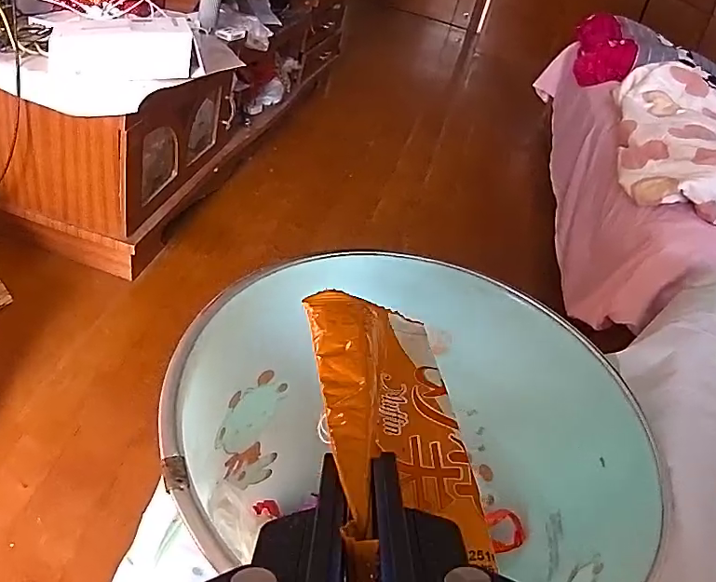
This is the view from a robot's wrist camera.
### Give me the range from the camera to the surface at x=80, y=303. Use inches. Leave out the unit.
39.9

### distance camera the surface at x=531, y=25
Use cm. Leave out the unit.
302.4

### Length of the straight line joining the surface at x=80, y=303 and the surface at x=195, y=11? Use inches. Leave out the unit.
25.0

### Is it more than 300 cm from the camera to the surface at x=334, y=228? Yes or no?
no

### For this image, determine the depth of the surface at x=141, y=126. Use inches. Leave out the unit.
36.1

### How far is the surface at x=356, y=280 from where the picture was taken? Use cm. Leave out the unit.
30.0

